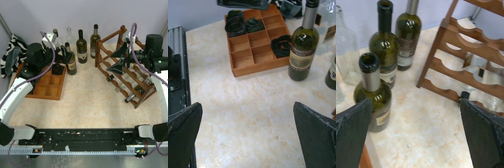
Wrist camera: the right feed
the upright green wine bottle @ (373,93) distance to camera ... 26.9 centimetres
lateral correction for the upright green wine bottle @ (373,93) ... left
